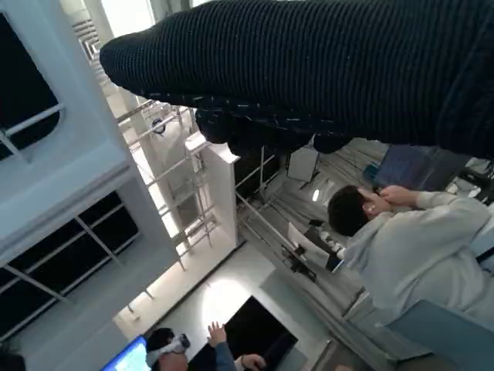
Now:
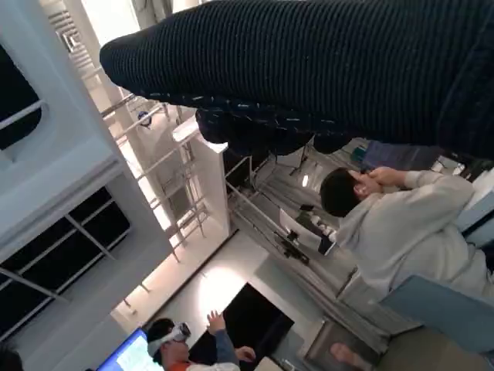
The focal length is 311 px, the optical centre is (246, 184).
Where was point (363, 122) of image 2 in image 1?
on the gripper
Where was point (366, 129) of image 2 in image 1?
on the gripper
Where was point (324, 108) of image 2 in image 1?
on the gripper
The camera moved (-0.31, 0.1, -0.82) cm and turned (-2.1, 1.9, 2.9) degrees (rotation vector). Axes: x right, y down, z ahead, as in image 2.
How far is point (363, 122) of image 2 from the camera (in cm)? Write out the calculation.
Same point in image 1: it moves with the camera, so can't triangulate
Depth ~ 6.9 cm
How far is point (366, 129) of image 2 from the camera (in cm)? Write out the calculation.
Same point in image 1: it moves with the camera, so can't triangulate
Depth ~ 7.0 cm
